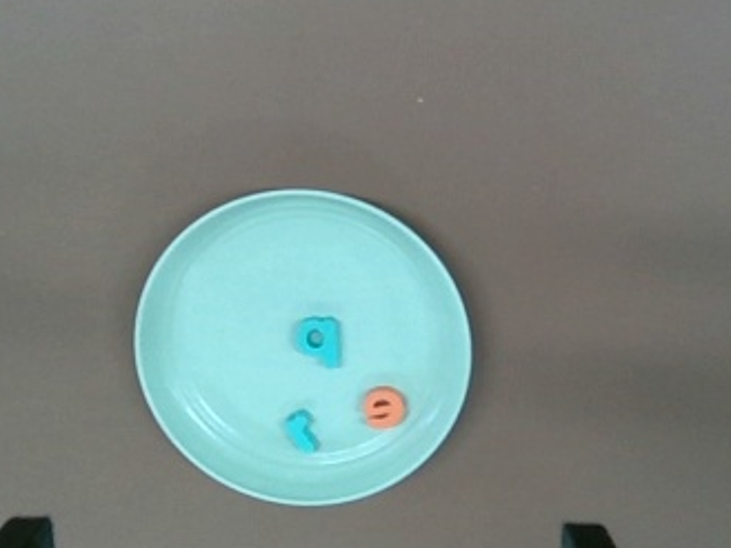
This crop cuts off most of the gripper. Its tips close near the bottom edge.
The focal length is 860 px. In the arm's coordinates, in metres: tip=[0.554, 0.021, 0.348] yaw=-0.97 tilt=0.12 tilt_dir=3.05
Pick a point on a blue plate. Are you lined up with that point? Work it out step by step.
Blue plate: at (281, 258)
Spot straight below the gripper: (392, 214)
Error right in the picture ≈ -0.068 m
Error up in the picture ≈ -0.031 m
Picture right, in the arm's axes = (cos(yaw), sin(yaw)) = (cos(-0.97), sin(-0.97)) = (0.565, -0.825)
Picture up, in the arm's axes = (-sin(yaw), cos(yaw)) = (0.825, 0.565)
Move = error right × picture right + error up × picture up = -0.068 × (0.565, -0.825) + (-0.031) × (0.825, 0.565) = (-0.064, 0.039) m
Target = tip + move = (0.554, 0.021) + (-0.064, 0.039) = (0.490, 0.060) m
Distance to move = √((-0.064)² + 0.039²) = 0.075 m
Lined up (within 0.02 m)? 0.075 ≥ 0.02, so no
